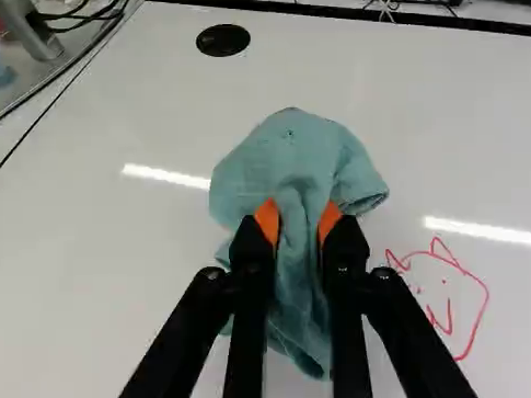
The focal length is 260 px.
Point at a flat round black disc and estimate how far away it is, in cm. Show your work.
Pixel: (224, 40)
Endpoints: (195, 41), (250, 41)
Size in pixels = 250 - 195 = 55 px
Physical size ≈ 9.0 cm
Depth = focal length · physical size / size in pixels = 260 · 9.0 / 55 = 42.5 cm
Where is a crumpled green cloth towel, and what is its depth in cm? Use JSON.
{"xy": [292, 148], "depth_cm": 15.1}
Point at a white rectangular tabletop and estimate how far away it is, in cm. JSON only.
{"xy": [101, 252], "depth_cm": 24.7}
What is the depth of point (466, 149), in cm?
31.5
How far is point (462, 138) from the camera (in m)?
0.324
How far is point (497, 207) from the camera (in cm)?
27.5
